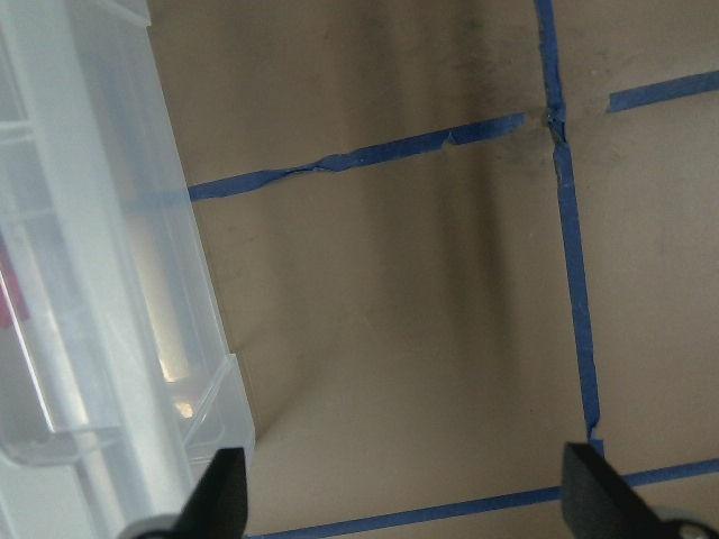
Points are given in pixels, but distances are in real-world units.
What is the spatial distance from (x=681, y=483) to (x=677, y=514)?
25 millimetres

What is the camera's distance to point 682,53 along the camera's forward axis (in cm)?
27.5

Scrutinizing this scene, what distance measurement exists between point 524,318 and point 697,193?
11.9 centimetres

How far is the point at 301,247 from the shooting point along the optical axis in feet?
1.01

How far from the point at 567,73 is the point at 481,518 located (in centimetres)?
28.4

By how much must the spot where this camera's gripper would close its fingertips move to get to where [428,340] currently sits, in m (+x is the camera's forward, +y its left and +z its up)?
(0.159, -0.027, 0.014)

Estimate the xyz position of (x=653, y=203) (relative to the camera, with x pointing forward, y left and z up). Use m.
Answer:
(0.295, -0.163, 0.035)

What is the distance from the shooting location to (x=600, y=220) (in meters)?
0.30

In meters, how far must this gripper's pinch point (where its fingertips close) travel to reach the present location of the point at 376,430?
0.18

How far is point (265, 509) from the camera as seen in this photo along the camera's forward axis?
351mm

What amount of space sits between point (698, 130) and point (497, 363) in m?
0.17

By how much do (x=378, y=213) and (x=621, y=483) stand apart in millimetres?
205

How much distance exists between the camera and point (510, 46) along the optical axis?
0.28 m

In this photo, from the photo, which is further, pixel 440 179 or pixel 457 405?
pixel 457 405

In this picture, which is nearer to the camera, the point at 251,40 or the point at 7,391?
the point at 251,40

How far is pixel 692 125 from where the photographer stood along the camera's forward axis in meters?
0.28

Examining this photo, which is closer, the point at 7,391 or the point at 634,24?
the point at 634,24

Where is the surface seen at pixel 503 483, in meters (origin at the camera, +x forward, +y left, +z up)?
(0.342, -0.091, -0.143)

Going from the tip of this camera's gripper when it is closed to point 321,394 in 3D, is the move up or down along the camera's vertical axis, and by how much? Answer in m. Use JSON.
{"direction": "down", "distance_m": 0.022}

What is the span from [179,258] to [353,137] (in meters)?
0.12

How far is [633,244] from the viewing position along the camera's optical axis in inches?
11.84

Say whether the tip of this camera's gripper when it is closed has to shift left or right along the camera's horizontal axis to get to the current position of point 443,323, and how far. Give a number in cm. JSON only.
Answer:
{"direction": "right", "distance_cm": 3.6}

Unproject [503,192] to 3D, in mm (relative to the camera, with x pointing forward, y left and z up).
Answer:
(296, -78, 42)

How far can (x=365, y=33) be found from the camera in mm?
277

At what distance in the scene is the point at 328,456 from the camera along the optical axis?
0.34m
